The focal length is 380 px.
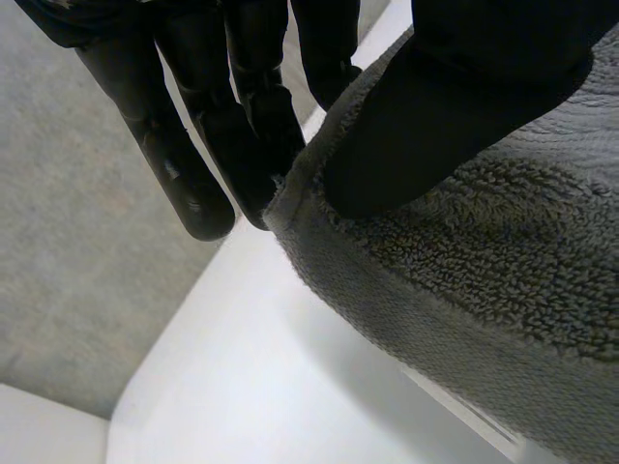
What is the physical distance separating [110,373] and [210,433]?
0.31 metres

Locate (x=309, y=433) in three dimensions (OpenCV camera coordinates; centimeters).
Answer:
(-0.1, 10.7, 20.4)

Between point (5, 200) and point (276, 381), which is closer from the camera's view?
point (276, 381)

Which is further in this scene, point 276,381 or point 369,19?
point 369,19

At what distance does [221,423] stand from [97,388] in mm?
336

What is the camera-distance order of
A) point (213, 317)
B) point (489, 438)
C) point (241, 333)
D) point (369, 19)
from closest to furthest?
point (489, 438) < point (241, 333) < point (213, 317) < point (369, 19)

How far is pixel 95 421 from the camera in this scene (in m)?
0.48

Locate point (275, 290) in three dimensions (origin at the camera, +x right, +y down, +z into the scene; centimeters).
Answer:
(-3.1, 4.8, 33.3)

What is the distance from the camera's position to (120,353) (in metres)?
0.52

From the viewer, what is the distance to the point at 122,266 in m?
0.51

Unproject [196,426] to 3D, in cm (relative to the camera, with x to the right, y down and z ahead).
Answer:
(-9.2, 15.5, 30.5)

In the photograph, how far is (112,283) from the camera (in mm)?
505

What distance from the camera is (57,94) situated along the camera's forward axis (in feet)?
1.49

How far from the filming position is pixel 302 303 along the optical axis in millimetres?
286

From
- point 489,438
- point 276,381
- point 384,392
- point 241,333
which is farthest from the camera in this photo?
point 241,333

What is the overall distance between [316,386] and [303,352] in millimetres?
32

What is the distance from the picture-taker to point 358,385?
19.6cm

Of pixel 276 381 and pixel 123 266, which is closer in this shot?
pixel 276 381

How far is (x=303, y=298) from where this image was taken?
28.8 cm

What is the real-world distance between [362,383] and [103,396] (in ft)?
1.55

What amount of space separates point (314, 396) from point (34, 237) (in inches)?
16.92

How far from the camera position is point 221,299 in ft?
1.40

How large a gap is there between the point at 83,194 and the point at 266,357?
0.35 m
